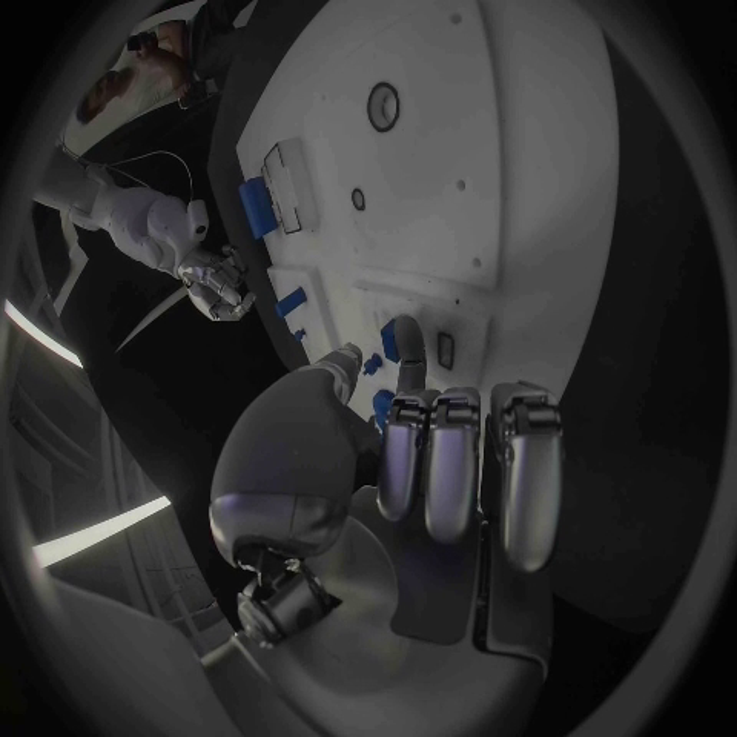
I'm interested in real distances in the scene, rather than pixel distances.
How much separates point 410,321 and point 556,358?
0.091 meters

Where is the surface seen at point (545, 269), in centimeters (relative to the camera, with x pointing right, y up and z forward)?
(8.1, 3.7, 7.3)

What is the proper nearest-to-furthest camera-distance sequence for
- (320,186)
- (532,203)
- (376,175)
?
(532,203) → (376,175) → (320,186)

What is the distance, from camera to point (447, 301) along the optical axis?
0.123 m

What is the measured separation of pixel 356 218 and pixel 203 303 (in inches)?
12.45

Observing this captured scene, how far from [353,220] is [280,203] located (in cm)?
10.0

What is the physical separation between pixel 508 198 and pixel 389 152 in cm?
6.4

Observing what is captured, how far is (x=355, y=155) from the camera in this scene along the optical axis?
0.105 meters

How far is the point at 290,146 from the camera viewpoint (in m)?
0.130

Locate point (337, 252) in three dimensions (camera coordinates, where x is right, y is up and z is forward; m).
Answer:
(-0.032, 0.086, 0.180)

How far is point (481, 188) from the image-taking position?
0.231 ft

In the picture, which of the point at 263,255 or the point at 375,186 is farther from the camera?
the point at 263,255

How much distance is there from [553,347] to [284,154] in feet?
0.721

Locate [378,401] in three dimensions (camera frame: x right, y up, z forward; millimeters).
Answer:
(8, -31, 247)

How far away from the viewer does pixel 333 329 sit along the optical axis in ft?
0.841

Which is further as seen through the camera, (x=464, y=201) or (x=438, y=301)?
(x=438, y=301)

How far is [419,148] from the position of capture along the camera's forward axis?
78 millimetres

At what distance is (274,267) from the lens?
289 mm

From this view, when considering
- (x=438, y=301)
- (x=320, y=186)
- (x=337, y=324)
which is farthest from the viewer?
(x=337, y=324)

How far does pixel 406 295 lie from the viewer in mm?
141

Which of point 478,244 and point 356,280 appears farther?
point 356,280

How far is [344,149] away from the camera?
10.8 cm

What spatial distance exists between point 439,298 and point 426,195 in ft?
0.173
